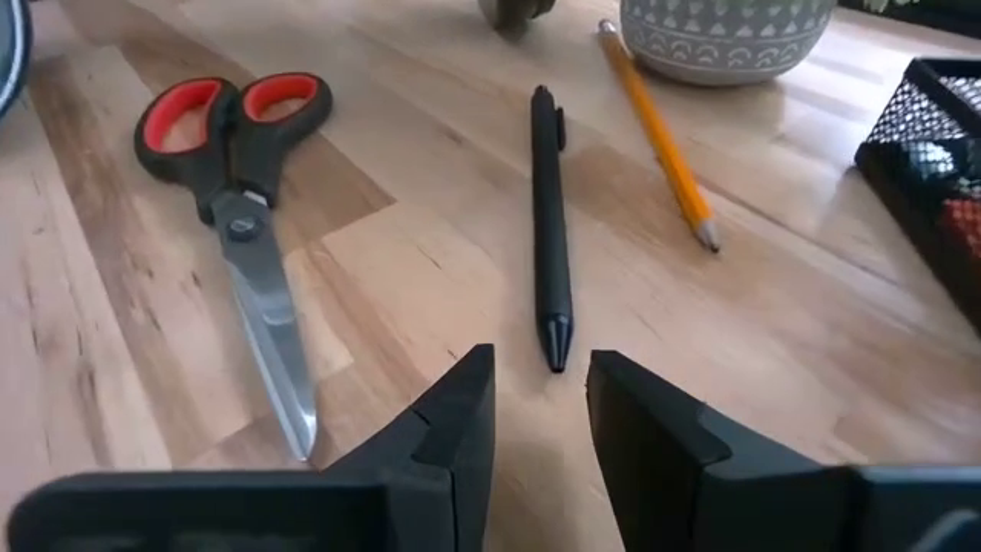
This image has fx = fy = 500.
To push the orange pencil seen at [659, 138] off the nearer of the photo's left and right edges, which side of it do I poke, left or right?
left
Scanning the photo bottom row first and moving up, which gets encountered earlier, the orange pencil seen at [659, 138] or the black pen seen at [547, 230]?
the black pen
